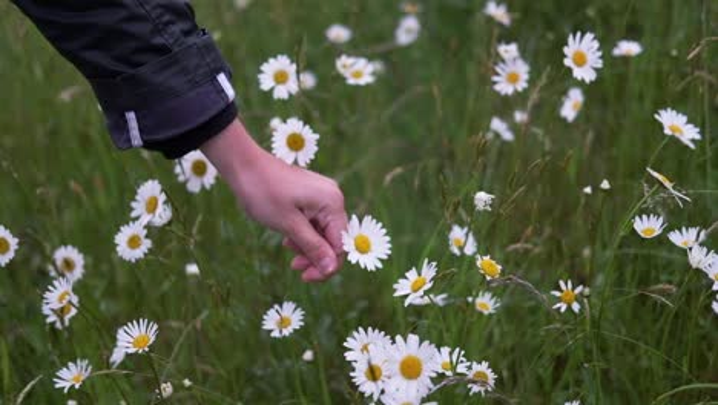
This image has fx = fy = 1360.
Give the depth of the point at (121,22) relative to the camera. Answer in a sentence.
Answer: The estimated depth of the point at (121,22) from the camera is 3.9 ft.
Let me know the depth of the jacket cuff. Answer in a sentence.
Answer: The range from the camera to the jacket cuff is 4.0 ft.
What depth does the camera see the daisy at (413,365) at? Answer in a sentence.
Answer: In camera coordinates, the daisy at (413,365) has a depth of 3.9 ft.
How far off is the point at (146,206) from whoever took this picture? Answer in a sentence.
Answer: From the look of it, the point at (146,206) is 5.0 ft from the camera.
Let me check the distance from the jacket cuff at (169,100) to the daisy at (413,365). Answer in a sentence.
Answer: A string stretched from the jacket cuff at (169,100) to the daisy at (413,365) would measure 1.1 ft.
Measure the straight-line distance from the point at (169,125) to the point at (129,57). Answer in a sentence.
Answer: The direct distance between the point at (169,125) and the point at (129,57) works out to 0.2 ft.
Depth estimate for the point at (129,57), please. Answer in a sentence.
Answer: The distance from the camera to the point at (129,57) is 4.0 ft.
In this picture, how far from the camera is the point at (169,125)? Answer in a sentence.
Answer: Seen from the camera, the point at (169,125) lies at a depth of 4.0 ft.
